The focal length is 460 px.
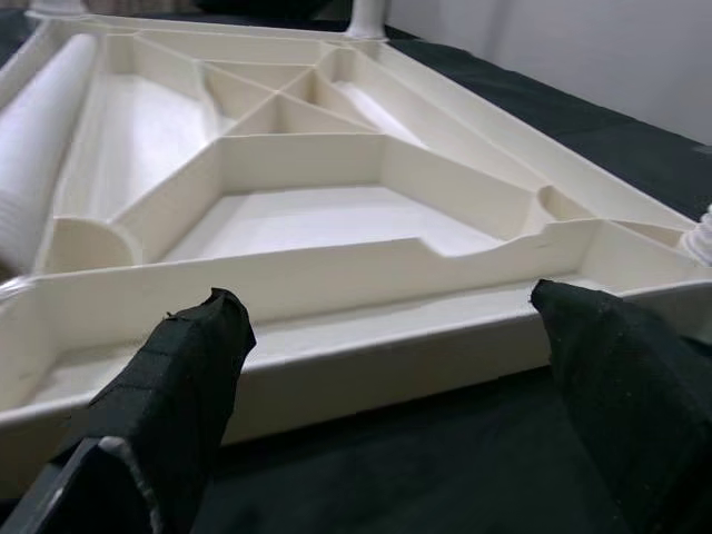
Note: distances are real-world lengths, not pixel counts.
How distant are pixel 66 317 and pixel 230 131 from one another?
15.1 cm

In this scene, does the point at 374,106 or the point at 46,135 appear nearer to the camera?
the point at 46,135

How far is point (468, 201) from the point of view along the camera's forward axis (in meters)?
0.262

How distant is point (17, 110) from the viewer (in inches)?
8.89

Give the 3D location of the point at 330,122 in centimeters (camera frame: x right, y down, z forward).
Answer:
(-1.9, -9.5, 30.2)

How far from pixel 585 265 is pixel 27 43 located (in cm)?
40.2

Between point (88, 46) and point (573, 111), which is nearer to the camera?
point (88, 46)

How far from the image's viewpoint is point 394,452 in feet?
0.469

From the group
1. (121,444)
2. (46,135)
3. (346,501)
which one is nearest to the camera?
(121,444)

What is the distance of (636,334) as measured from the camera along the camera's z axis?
0.237 feet

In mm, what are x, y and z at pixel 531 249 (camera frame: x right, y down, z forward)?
(79, -8, 209)

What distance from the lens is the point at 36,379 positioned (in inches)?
5.47

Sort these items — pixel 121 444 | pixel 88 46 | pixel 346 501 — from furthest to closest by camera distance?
pixel 88 46 > pixel 346 501 > pixel 121 444

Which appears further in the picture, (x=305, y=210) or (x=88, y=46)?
(x=88, y=46)

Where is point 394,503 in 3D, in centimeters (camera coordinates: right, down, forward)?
(1.0, 6.8, 13.0)

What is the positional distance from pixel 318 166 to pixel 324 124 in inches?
1.81

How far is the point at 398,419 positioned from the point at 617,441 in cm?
8.7

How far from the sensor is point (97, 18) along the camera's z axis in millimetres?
423

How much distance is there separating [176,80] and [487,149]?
0.831 ft

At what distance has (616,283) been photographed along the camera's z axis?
0.719 feet

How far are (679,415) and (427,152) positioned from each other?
22.7cm

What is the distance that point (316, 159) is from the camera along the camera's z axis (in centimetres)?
27.3

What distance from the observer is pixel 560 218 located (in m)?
0.240
